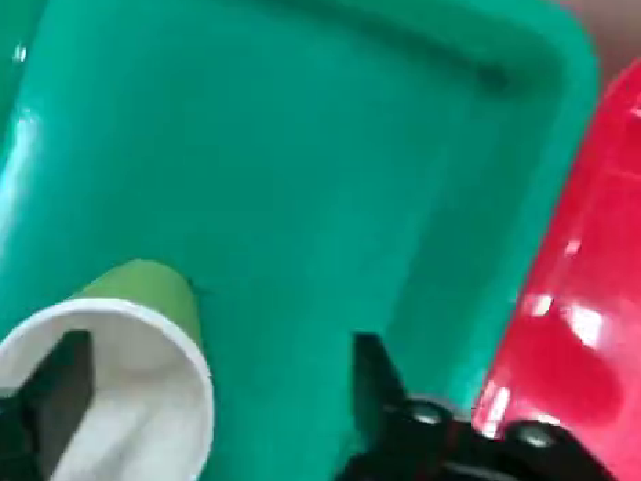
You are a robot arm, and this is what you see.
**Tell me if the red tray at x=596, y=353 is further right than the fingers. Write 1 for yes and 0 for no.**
1

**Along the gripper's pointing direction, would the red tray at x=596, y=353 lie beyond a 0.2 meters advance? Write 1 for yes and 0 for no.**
0

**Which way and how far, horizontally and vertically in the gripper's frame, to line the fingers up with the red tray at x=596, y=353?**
right 0.182 meters, down 0.056 meters

